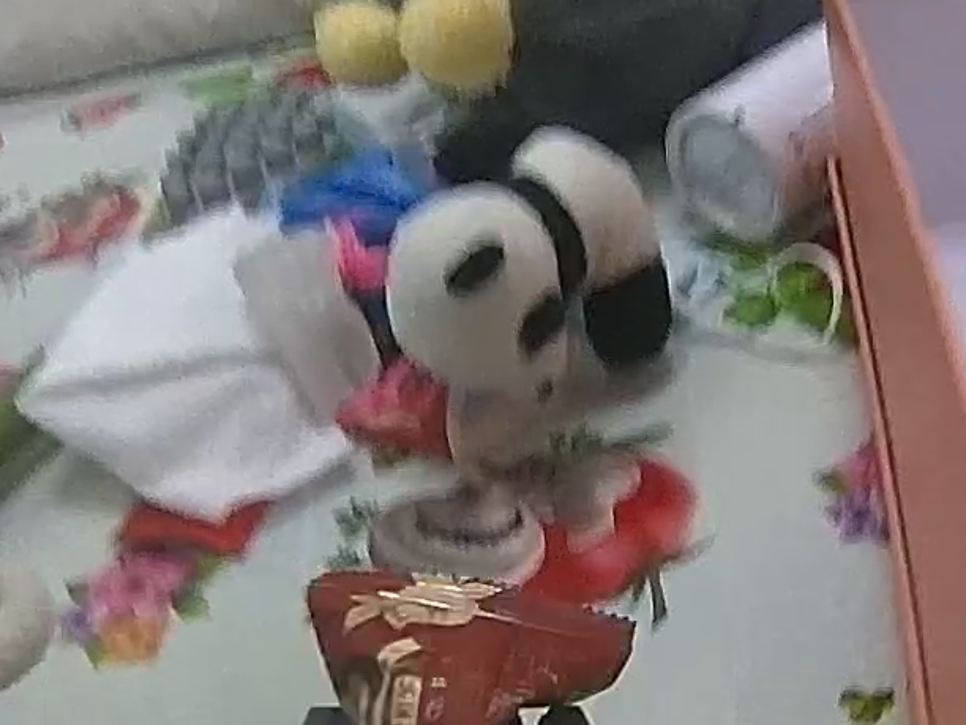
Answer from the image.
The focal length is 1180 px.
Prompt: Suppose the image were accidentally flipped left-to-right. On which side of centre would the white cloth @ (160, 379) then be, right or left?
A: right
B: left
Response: A

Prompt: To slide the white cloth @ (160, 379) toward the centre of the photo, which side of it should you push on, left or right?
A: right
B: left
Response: B

